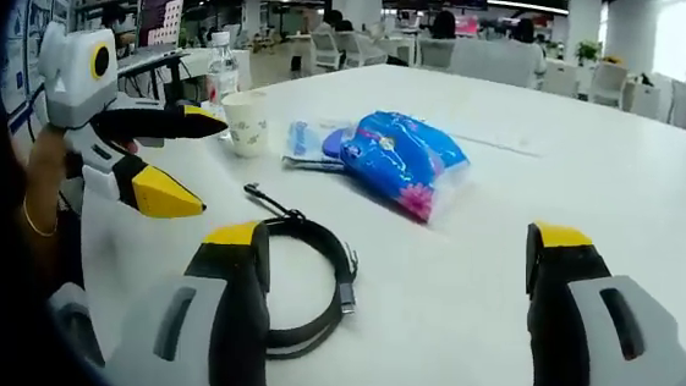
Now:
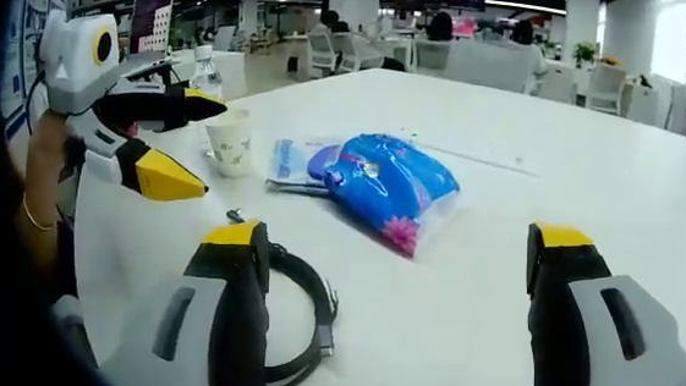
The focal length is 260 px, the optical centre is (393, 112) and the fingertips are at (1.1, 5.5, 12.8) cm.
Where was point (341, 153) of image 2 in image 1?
[358, 129]
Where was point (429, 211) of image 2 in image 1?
[443, 178]
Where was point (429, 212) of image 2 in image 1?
[442, 179]
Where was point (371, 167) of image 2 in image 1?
[386, 141]
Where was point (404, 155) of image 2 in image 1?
[417, 129]
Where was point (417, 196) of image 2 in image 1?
[432, 164]
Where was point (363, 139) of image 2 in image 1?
[379, 116]
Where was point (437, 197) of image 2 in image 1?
[449, 165]
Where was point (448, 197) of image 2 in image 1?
[459, 166]
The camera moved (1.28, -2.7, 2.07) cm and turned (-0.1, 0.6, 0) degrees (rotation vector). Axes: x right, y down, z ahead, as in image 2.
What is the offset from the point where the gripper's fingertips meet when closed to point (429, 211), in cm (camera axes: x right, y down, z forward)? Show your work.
Match in image 1: (443, 178)
Lens distortion: too large to triangulate
Estimated depth: about 22.3 cm
Right of the camera: about 3.3 cm
Down from the camera: about 9.0 cm
From the fingertips = (right, down, depth) - fingertips = (3.3, 9.0, 22.3) - (1.1, 5.5, 12.8) = (2.2, 3.5, 9.5) cm
Between the fingers? no
